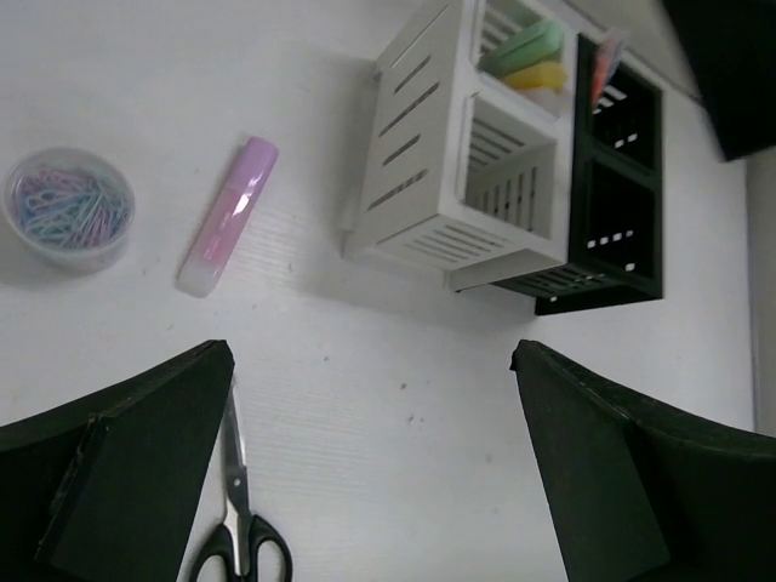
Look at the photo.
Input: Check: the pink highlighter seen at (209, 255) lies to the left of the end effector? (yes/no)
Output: yes
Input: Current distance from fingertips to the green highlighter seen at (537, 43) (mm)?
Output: It's 314 millimeters.
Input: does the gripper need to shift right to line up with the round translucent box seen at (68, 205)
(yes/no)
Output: no
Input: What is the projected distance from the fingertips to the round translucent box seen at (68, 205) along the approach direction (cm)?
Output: It's 11.7 centimeters.
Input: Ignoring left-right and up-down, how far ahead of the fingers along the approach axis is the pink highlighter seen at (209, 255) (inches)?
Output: 5.5 inches.
